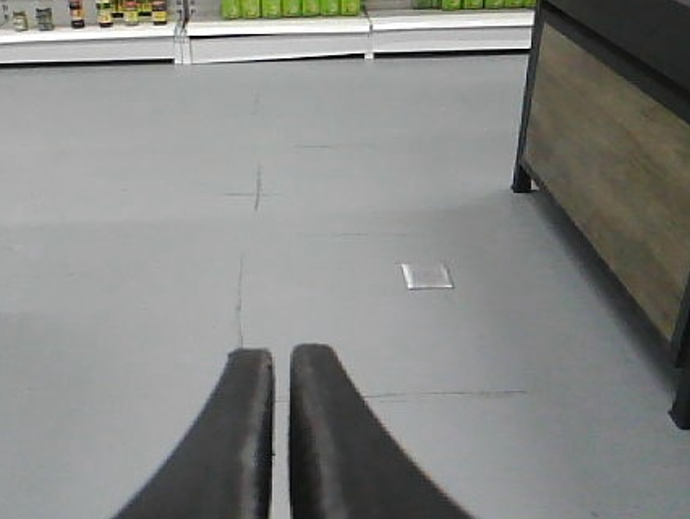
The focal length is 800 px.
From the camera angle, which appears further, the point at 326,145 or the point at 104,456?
the point at 326,145

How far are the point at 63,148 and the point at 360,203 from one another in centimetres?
116.8

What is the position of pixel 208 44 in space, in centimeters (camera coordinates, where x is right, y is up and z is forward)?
(-66.7, 104.9, 382.2)

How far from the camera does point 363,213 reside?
2381 millimetres

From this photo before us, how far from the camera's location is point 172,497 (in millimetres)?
79

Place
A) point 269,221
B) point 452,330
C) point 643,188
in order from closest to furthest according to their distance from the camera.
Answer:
point 643,188 → point 452,330 → point 269,221

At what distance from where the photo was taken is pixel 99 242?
219.9 cm

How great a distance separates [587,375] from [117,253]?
1214 millimetres

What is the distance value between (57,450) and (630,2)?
1348mm

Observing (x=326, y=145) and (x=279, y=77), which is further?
(x=279, y=77)

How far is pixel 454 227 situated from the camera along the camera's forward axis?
230.1cm

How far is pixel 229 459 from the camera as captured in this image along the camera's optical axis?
0.086 meters

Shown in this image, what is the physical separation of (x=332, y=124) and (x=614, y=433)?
71.55 inches

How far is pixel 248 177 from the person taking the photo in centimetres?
261.9

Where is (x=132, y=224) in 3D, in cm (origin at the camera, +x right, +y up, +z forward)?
(-62.3, 10.0, 230.2)

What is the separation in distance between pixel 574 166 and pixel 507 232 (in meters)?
0.307

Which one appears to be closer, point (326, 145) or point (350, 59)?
point (326, 145)

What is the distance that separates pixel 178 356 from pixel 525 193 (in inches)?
49.60

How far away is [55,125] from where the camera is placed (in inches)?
120.42

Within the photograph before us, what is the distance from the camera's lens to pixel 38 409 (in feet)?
5.190

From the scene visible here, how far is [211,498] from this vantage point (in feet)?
0.257

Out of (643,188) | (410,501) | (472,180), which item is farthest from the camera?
(472,180)

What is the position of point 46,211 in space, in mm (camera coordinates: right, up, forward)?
(-907, 143, 2372)
